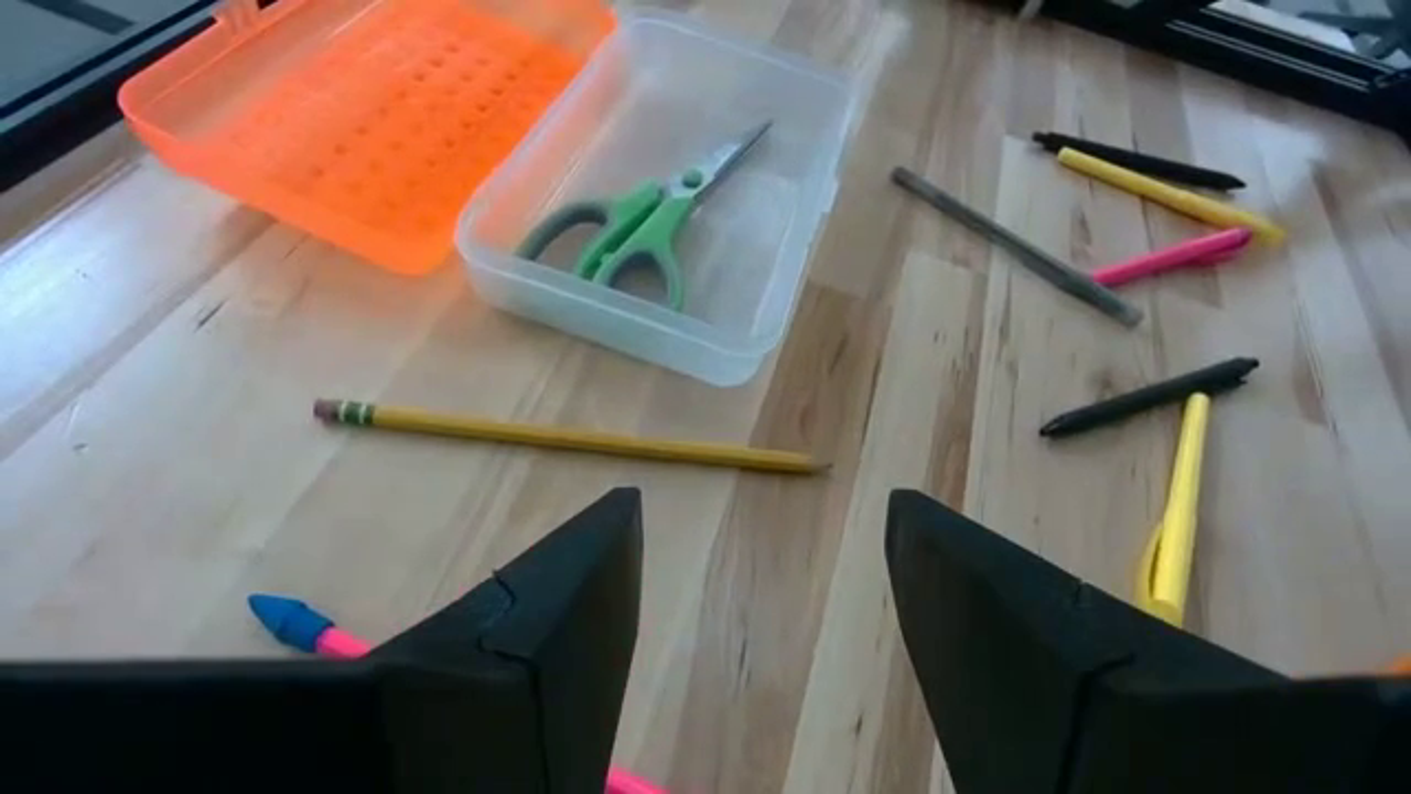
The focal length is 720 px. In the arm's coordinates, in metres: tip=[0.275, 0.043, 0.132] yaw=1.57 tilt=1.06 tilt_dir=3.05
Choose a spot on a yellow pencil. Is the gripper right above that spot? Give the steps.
Yellow pencil: pixel (340, 411)
Going straight down, the gripper lands at: (671, 759)
Gap right in the picture: about -0.125 m
Gap up in the picture: about 0.105 m
Picture right, in the arm's axes = (cos(yaw), sin(yaw)) = (cos(1.57), sin(1.57)) = (0.001, 1.000)
Picture up, in the arm's axes = (-sin(yaw), cos(yaw)) = (-1.000, 0.001)
Move = gap right * picture right + gap up * picture up = -0.125 * (0.001, 1.000) + 0.105 * (-1.000, 0.001) = (-0.105, -0.125) m
New position = tip + move = (0.275, 0.043) + (-0.105, -0.125) = (0.170, -0.082) m
Distance to move = sqrt((-0.105)^2 + (-0.125)^2) = 0.163 m
Lined up (within 0.02 m)? 0.163 >= 0.02, so no
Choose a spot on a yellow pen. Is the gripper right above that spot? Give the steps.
Yellow pen: pixel (1162, 574)
Going straight down, the gripper lands at: (671, 759)
Gap right in the picture: about 0.182 m
Gap up in the picture: about 0.068 m
Picture right, in the arm's axes = (cos(yaw), sin(yaw)) = (cos(1.57), sin(1.57)) = (0.001, 1.000)
Picture up, in the arm's axes = (-sin(yaw), cos(yaw)) = (-1.000, 0.001)
Move = gap right * picture right + gap up * picture up = 0.182 * (0.001, 1.000) + 0.068 * (-1.000, 0.001) = (-0.068, 0.182) m
New position = tip + move = (0.275, 0.043) + (-0.068, 0.182) = (0.207, 0.225) m
Distance to move = sqrt((-0.068)^2 + 0.182^2) = 0.194 m
Lined up (within 0.02 m)? 0.194 >= 0.02, so no
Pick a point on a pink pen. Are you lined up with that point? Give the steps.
Pink pen: pixel (1218, 245)
Going straight down, the gripper lands at: (671, 759)
Gap right in the picture: about 0.303 m
Gap up in the picture: about 0.278 m
Picture right, in the arm's axes = (cos(yaw), sin(yaw)) = (cos(1.57), sin(1.57)) = (0.001, 1.000)
Picture up, in the arm's axes = (-sin(yaw), cos(yaw)) = (-1.000, 0.001)
Move = gap right * picture right + gap up * picture up = 0.303 * (0.001, 1.000) + 0.278 * (-1.000, 0.001) = (-0.278, 0.303) m
New position = tip + move = (0.275, 0.043) + (-0.278, 0.303) = (-0.003, 0.346) m
Distance to move = sqrt((-0.278)^2 + 0.303^2) = 0.411 m
Lined up (within 0.02 m)? 0.411 >= 0.02, so no
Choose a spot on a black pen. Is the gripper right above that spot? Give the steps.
Black pen: pixel (1218, 378)
Going straight down, the gripper lands at: (671, 759)
Gap right in the picture: about 0.256 m
Gap up in the picture: about 0.175 m
Picture right, in the arm's axes = (cos(yaw), sin(yaw)) = (cos(1.57), sin(1.57)) = (0.001, 1.000)
Picture up, in the arm's axes = (-sin(yaw), cos(yaw)) = (-1.000, 0.001)
Move = gap right * picture right + gap up * picture up = 0.256 * (0.001, 1.000) + 0.175 * (-1.000, 0.001) = (-0.175, 0.256) m
New position = tip + move = (0.275, 0.043) + (-0.175, 0.256) = (0.100, 0.299) m
Distance to move = sqrt((-0.175)^2 + 0.256^2) = 0.310 m
Lined up (within 0.02 m)? 0.310 >= 0.02, so no
